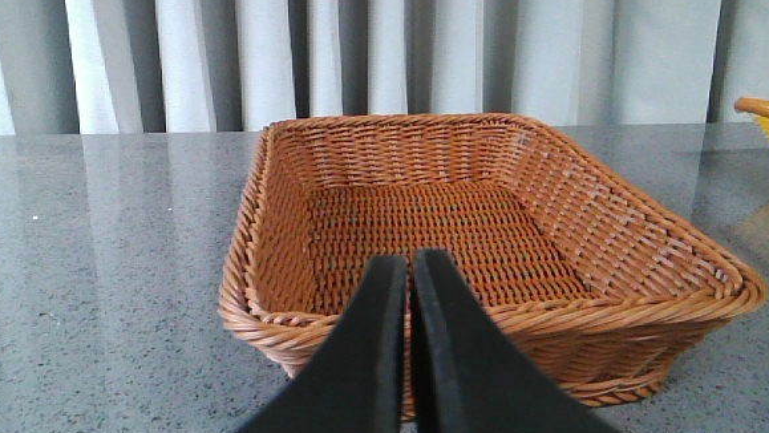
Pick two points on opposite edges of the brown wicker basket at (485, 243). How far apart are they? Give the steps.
True size: about 25.2 cm
Edge pixels: (236, 229), (762, 280)
Size in pixels = sqrt((762 - 236)^2 + (280 - 229)^2) = 528 px
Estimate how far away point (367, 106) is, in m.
0.790
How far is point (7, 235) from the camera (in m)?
0.479
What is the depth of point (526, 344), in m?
0.269
